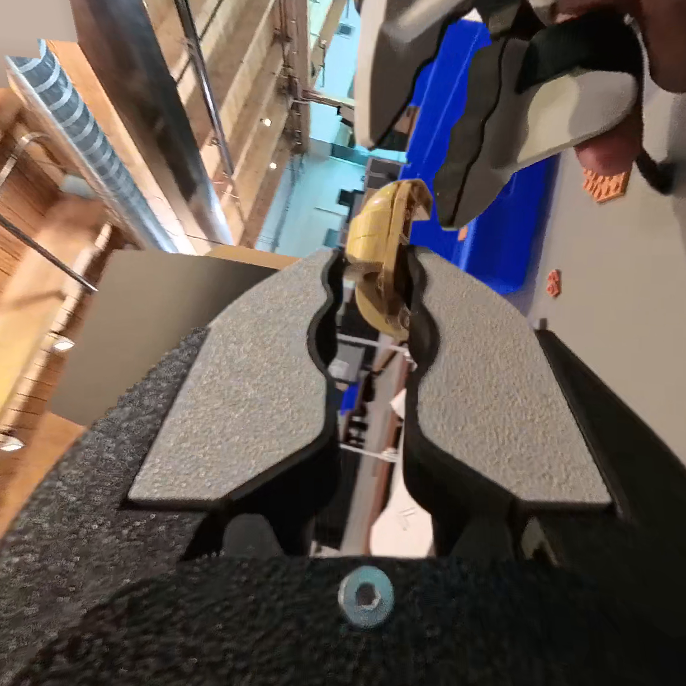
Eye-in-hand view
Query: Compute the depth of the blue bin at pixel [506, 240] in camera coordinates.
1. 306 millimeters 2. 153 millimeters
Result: 1
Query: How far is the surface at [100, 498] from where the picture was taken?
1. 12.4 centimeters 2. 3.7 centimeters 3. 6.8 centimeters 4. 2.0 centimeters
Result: 3
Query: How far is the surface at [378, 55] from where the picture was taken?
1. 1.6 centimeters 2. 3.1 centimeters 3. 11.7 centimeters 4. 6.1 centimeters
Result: 3
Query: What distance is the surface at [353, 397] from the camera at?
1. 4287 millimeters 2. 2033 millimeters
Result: 1
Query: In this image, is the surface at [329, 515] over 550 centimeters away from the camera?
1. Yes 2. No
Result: 2
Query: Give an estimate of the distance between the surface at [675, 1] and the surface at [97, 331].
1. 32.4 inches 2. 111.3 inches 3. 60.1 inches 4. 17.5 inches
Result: 1
